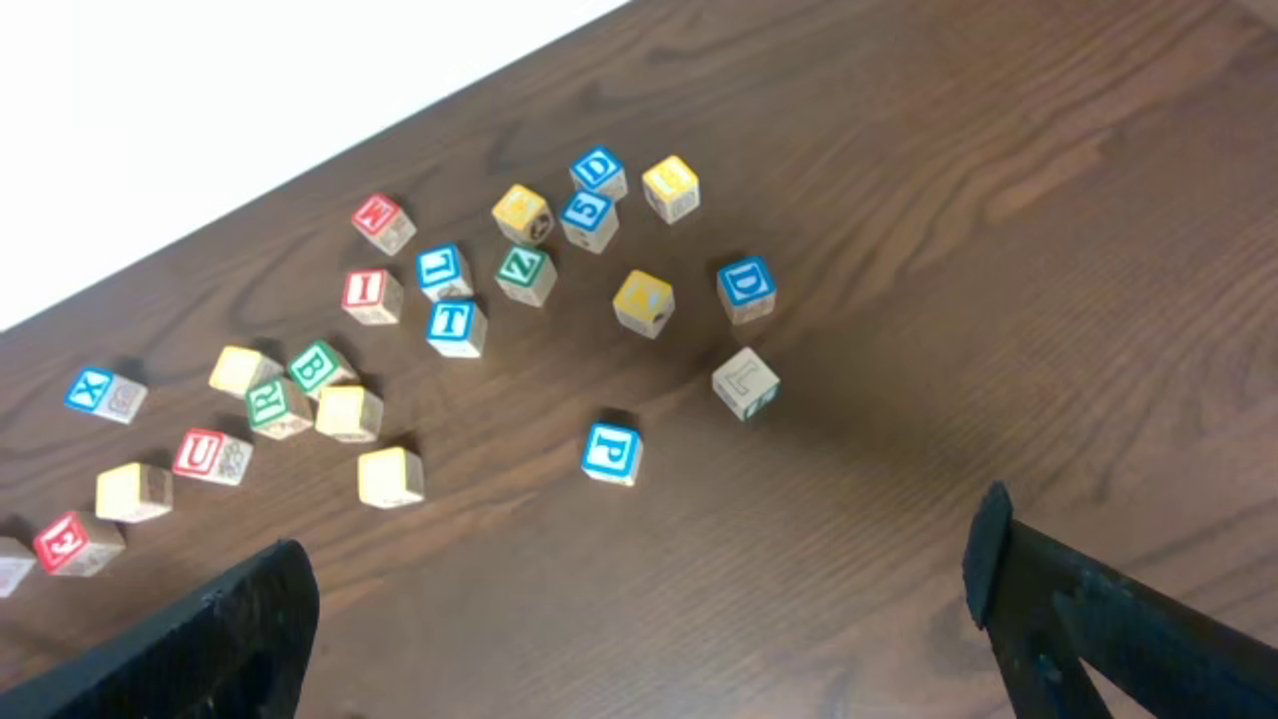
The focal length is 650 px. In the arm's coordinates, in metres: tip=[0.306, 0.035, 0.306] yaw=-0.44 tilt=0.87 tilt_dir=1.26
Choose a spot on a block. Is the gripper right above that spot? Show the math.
Block: pixel (743, 380)
Spot straight below the gripper: (714, 638)
Gap right in the image ≈ 0.025 m
Gap up in the image ≈ 0.146 m
Image right, in the arm's axes = (cos(yaw), sin(yaw)) = (cos(-0.44), sin(-0.44)) = (0.905, -0.426)
Image up, in the arm's axes = (-sin(yaw), cos(yaw)) = (0.426, 0.905)
Move = gap right × image right + gap up × image up = 0.025 × (0.905, -0.426) + 0.146 × (0.426, 0.905) = (0.085, 0.121) m
Goal = tip + move = (0.306, 0.035) + (0.085, 0.121) = (0.391, 0.156) m
Distance to move = √(0.085² + 0.121²) = 0.148 m
Lined up (within 0.02 m)? 0.148 ≥ 0.02, so no
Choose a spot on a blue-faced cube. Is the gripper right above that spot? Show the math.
Blue-faced cube: pixel (460, 322)
Spot straight below the gripper: (714, 638)
Gap right in the image ≈ -0.161 m
Gap up in the image ≈ 0.195 m
Image right, in the arm's axes = (cos(yaw), sin(yaw)) = (cos(-0.44), sin(-0.44)) = (0.905, -0.426)
Image up, in the arm's axes = (-sin(yaw), cos(yaw)) = (0.426, 0.905)
Move = gap right × image right + gap up × image up = -0.161 × (0.905, -0.426) + 0.195 × (0.426, 0.905) = (-0.063, 0.245) m
Goal = tip + move = (0.306, 0.035) + (-0.063, 0.245) = (0.243, 0.280) m
Distance to move = √((-0.063)² + 0.245²) = 0.253 m
Lined up (within 0.02 m)? 0.253 ≥ 0.02, so no
